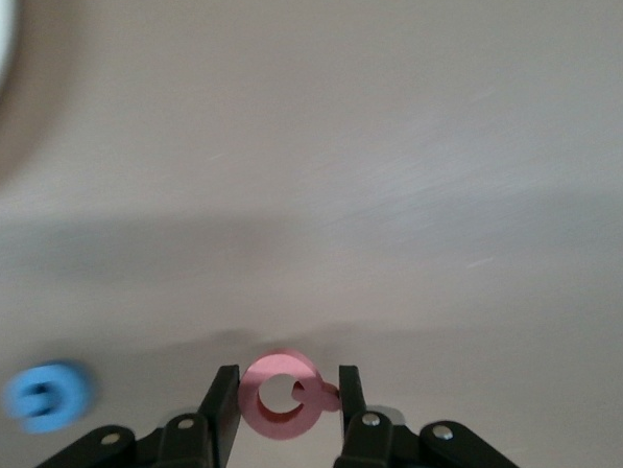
The camera's distance to the spot at pixel [489, 368] comes out to 212 mm.
The blue letter at [47, 396] is at a depth of 192 mm.
The picture puts the spot at pixel [238, 90] at a depth of 198 mm.
The estimated depth of the spot at pixel [477, 209] from the camera is 209 mm.
The camera is separated from the pink letter at [282, 394] by 205 mm.
Relative to the camera, the spot at pixel [103, 374] sits at a depth of 198 mm.
The spot at pixel [451, 428] is at a depth of 105 mm.
